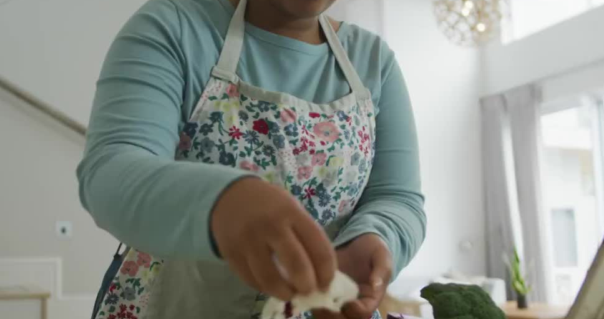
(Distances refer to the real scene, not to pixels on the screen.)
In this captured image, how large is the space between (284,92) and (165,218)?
0.52m

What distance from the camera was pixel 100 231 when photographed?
5.37 m

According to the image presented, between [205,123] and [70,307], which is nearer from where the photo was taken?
[205,123]

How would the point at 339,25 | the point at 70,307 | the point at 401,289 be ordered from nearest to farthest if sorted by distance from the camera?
the point at 339,25 < the point at 70,307 < the point at 401,289

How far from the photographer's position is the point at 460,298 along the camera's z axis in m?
1.05

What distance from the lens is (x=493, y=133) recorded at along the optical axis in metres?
6.57

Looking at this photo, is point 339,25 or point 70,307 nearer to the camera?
point 339,25

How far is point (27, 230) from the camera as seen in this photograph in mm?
5212

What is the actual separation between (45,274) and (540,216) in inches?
148

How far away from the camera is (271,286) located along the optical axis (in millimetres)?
627

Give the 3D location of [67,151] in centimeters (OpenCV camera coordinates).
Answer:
(-165, -6, 537)

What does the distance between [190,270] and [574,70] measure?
530 centimetres

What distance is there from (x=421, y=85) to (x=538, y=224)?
61.3 inches

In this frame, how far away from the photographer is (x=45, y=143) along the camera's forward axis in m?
5.33

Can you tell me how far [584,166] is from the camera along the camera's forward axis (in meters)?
6.13

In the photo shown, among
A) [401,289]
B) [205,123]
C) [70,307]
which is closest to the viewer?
[205,123]

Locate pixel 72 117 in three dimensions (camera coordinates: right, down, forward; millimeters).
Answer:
(-1644, -300, 5463)

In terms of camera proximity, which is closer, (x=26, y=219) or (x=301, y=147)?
(x=301, y=147)

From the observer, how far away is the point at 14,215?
5.21m

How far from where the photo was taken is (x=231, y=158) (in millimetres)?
1100

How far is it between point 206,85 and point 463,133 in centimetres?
588

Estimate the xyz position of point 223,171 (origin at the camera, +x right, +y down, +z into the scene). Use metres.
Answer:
(-0.07, 0.01, 0.67)

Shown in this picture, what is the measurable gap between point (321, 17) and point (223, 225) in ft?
2.32
